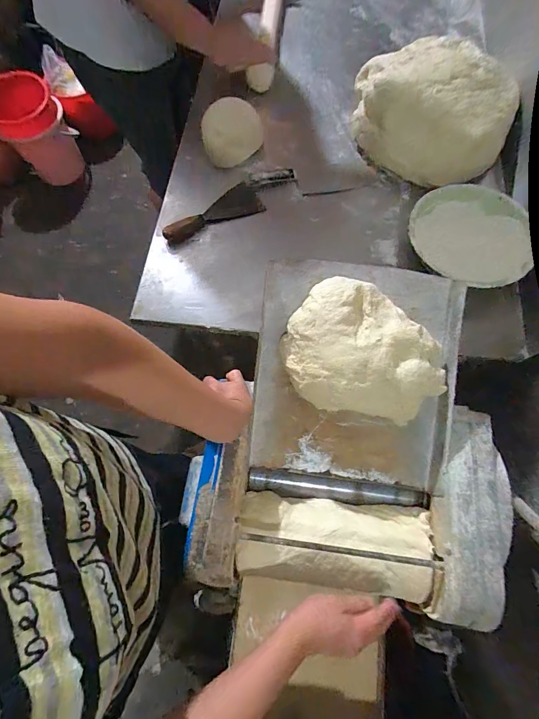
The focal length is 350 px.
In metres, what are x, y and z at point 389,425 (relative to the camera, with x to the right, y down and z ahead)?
(0.193, 0.106, 0.561)

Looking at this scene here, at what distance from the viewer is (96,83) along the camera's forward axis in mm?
1022

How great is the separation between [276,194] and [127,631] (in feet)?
2.368

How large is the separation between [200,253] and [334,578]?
1.984 feet

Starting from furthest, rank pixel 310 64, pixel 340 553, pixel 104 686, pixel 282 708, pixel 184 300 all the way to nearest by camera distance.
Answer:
pixel 310 64, pixel 282 708, pixel 184 300, pixel 340 553, pixel 104 686

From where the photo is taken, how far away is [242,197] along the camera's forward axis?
71.5 centimetres

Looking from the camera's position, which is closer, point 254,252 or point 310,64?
point 254,252

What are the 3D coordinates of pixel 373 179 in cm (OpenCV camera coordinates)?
(21.3, -36.9, 71.6)

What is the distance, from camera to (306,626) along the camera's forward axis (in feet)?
1.357

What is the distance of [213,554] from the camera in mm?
477

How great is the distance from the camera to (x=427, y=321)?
555 millimetres

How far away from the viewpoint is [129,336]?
0.354 meters

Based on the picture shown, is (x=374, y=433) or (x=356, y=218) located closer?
(x=374, y=433)

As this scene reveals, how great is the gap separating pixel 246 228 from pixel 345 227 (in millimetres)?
197

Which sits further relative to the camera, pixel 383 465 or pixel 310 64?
pixel 310 64

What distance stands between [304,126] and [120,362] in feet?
2.362

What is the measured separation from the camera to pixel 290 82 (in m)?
0.826

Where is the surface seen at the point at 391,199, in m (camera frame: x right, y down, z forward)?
(0.242, -0.317, 0.692)

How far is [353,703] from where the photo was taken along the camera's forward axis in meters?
0.714

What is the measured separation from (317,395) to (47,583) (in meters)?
0.384

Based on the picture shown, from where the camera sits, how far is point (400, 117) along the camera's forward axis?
0.675m

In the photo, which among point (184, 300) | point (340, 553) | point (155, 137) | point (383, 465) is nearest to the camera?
point (340, 553)

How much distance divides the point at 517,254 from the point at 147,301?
64.3 cm
